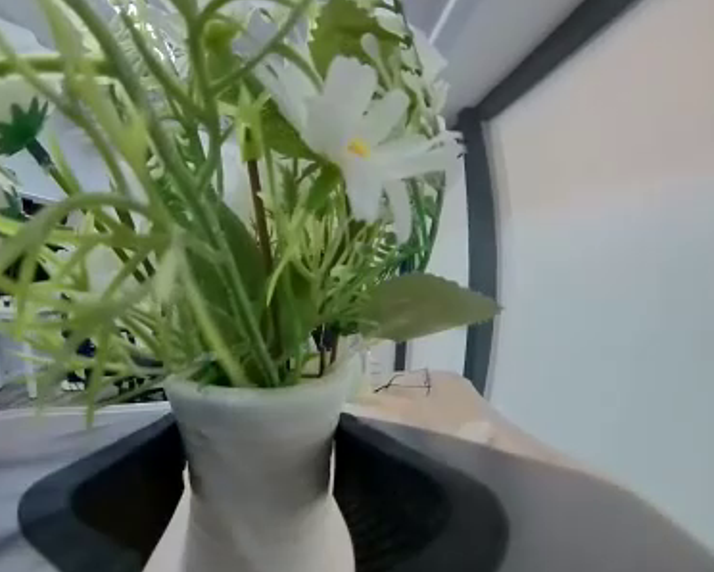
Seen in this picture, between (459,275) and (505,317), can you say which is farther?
(459,275)

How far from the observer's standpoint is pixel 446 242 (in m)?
1.637

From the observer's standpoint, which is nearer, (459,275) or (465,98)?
(465,98)

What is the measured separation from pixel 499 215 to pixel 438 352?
2.671 feet

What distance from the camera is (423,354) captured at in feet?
6.155

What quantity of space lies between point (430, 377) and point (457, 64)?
3.361 ft

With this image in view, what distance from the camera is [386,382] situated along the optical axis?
84.2 cm

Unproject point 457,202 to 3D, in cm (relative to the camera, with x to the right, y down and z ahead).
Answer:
(52.1, -41.2, 149.2)

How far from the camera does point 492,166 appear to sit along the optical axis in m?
1.206

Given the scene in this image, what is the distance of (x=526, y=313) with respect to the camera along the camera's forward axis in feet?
3.507

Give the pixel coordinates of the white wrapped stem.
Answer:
[254, 546]

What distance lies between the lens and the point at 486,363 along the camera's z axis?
1.237 m

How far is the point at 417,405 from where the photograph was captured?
705 mm

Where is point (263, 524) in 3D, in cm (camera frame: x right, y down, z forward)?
(-2.4, 7.8, 7.6)

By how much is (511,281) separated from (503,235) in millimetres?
185

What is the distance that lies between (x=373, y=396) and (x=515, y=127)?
108.5 cm

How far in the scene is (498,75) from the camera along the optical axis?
0.944 m
